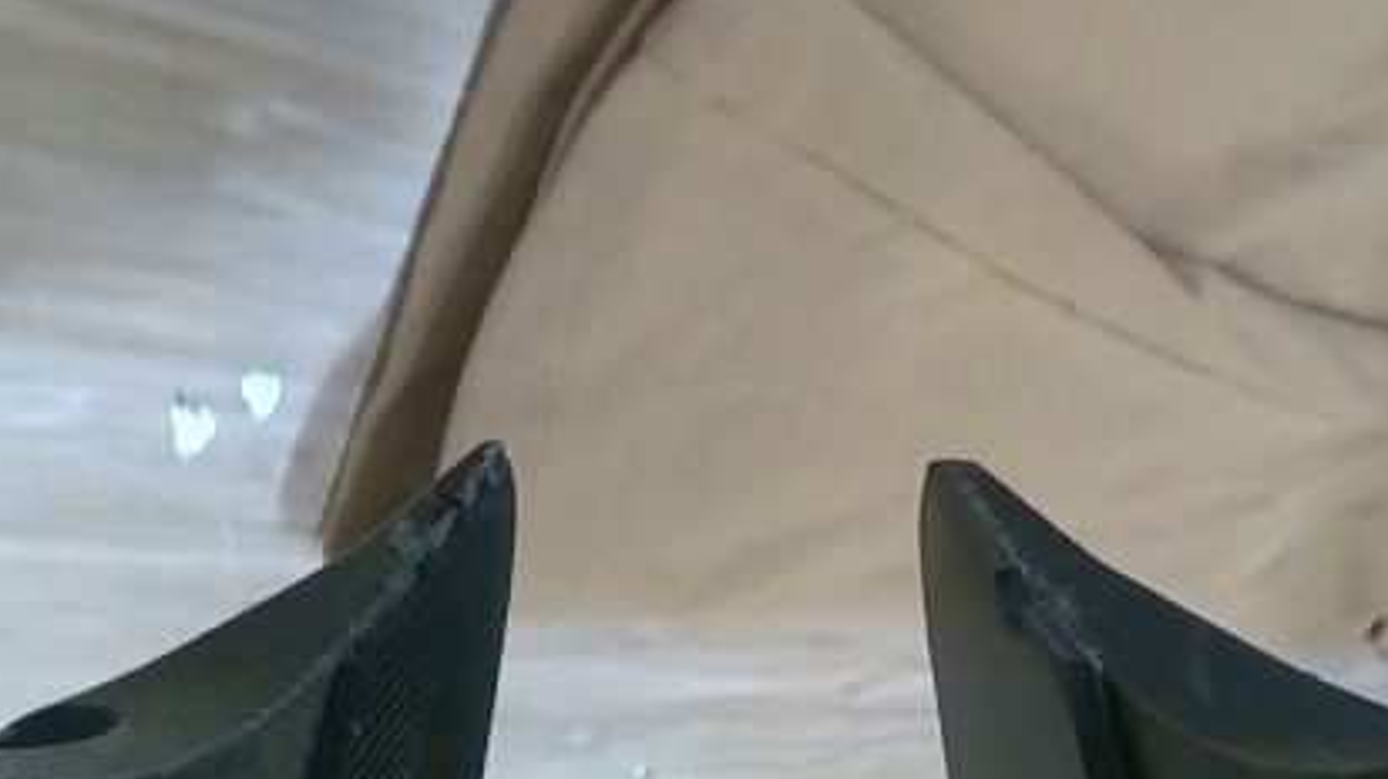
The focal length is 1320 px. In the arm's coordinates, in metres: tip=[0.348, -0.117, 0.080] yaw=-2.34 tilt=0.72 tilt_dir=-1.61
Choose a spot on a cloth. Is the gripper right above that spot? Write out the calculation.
Cloth: pixel (1151, 18)
Spot straight below the gripper: (485, 277)
Gap right in the image: about 0.141 m
Gap up in the image: about 0.024 m
Image right, in the arm's axes = (cos(yaw), sin(yaw)) = (cos(-2.34), sin(-2.34)) = (-0.696, -0.718)
Image up, in the arm's axes = (-sin(yaw), cos(yaw)) = (0.718, -0.696)
Move = gap right * image right + gap up * image up = 0.141 * (-0.696, -0.718) + 0.024 * (0.718, -0.696) = (-0.081, -0.118) m
Goal = tip + move = (0.348, -0.117) + (-0.081, -0.118) = (0.267, -0.235) m
Length of the move = sqrt((-0.081)^2 + (-0.118)^2) = 0.143 m
Lined up (within 0.02 m)? 0.143 >= 0.02, so no
